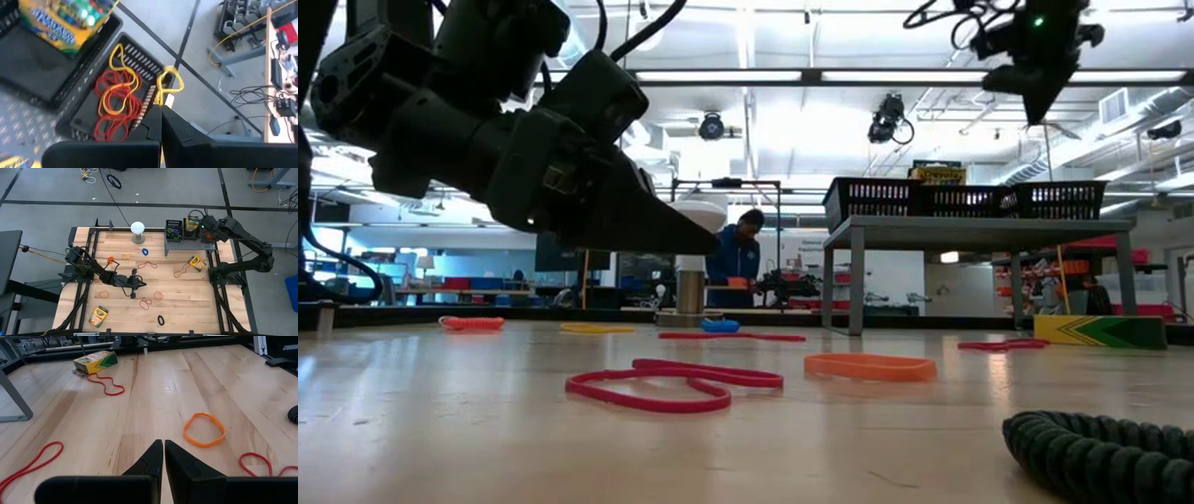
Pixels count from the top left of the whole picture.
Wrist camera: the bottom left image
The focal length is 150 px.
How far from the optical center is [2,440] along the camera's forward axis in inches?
9.03

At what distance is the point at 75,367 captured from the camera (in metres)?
0.42

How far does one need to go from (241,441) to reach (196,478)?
0.17 meters

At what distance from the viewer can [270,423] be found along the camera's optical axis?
209 mm

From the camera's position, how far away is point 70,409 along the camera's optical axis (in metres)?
0.28

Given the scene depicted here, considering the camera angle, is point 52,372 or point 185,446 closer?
point 185,446

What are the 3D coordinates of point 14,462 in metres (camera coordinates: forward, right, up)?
(0.195, -0.177, -0.055)

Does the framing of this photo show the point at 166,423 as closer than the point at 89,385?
Yes

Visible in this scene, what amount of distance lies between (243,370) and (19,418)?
46.5 cm

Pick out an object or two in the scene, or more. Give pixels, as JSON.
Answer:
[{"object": "orange band", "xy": [204, 430]}]

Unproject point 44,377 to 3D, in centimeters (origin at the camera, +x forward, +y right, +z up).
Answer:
(40.8, -28.8, 12.0)

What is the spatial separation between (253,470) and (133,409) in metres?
0.19

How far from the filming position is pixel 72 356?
0.50m

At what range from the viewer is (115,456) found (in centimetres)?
18.9

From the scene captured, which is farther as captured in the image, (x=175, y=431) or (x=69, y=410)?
(x=69, y=410)

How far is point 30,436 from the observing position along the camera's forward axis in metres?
0.23

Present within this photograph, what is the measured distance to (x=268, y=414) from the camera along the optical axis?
0.734 ft

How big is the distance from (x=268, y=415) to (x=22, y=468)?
343 millimetres
